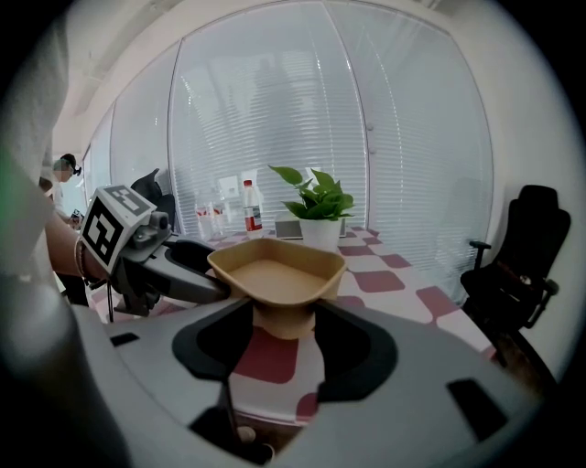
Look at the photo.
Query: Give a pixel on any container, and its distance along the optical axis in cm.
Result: 275,271, 17.2 cm
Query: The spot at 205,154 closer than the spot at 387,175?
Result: no
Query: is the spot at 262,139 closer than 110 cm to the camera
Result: yes
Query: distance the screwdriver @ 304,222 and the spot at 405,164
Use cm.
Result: can't see any screwdriver
